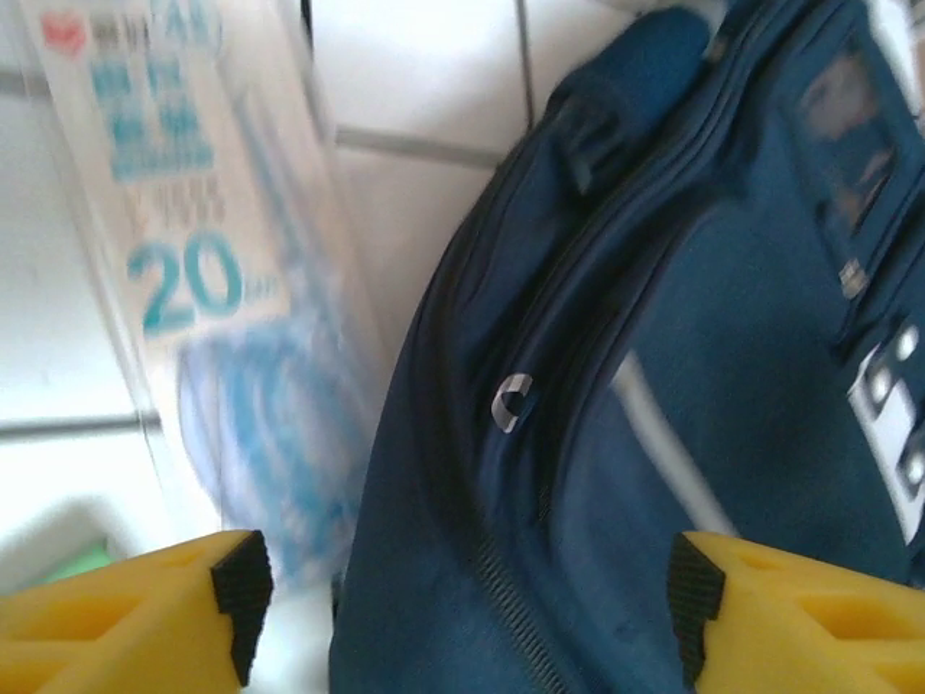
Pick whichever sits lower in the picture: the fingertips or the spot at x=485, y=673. the spot at x=485, y=673
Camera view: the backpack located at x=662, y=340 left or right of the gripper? right
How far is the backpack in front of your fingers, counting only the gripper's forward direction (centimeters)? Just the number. 9.8
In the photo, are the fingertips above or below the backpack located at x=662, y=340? below
